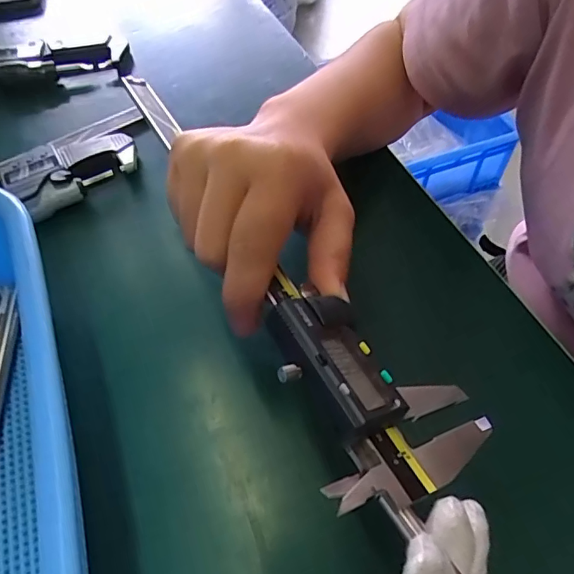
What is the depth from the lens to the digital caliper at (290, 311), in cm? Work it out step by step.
Edge pixels: (123, 81), (488, 440)
Physical size parallel to the image plane ~ 23.7 cm
Size in pixels = sqrt((488 - 123)**2 + (440 - 81)**2) = 512 px
Focal length ~ 500 px
Distance = focal length * physical size / size in pixels = 500 * 23.7 / 512 = 23.1 cm
